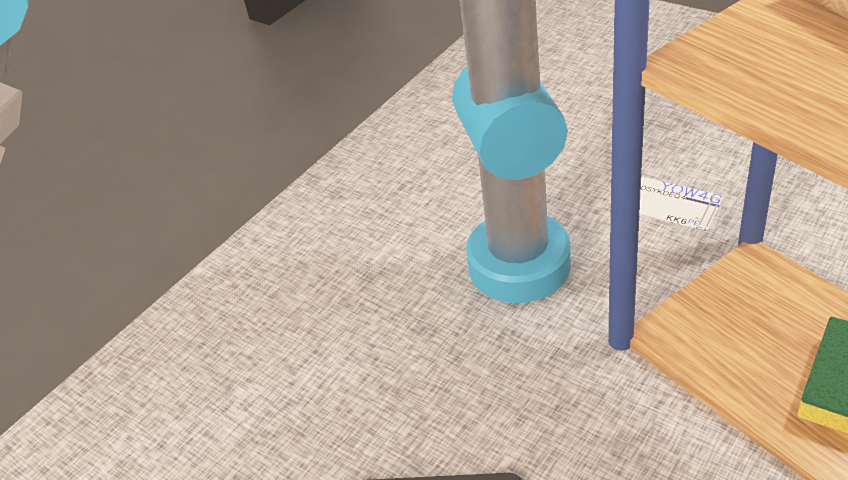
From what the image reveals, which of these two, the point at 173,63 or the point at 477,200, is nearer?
the point at 477,200

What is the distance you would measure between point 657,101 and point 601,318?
0.33 m

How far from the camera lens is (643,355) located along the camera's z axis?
2.544 ft

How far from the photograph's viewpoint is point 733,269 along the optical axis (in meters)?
0.82

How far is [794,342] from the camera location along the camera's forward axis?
757mm

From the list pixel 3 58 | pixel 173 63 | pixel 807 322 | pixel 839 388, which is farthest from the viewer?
pixel 173 63

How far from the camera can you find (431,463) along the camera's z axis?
0.73m

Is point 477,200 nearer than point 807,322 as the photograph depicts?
No

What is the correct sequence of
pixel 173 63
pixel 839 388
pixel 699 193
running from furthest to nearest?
pixel 173 63 → pixel 699 193 → pixel 839 388

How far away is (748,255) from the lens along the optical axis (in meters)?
0.83

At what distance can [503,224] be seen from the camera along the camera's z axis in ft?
2.62

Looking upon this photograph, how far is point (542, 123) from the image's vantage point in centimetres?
71.5

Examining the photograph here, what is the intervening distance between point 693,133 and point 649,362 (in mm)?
321

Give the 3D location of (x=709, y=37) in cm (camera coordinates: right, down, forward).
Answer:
(19.2, -13.6, 61.8)

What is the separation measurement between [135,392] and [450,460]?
11.63 inches

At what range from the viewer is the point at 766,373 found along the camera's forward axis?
73.8 cm

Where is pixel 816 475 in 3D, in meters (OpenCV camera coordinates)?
(0.285, 0.171, 0.668)

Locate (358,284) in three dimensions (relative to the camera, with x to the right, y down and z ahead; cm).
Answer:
(-6.3, 4.3, 88.4)

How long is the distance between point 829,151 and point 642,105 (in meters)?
0.14

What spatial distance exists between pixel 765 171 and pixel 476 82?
270 mm

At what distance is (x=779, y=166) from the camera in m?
0.93

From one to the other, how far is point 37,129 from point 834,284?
204.9 cm
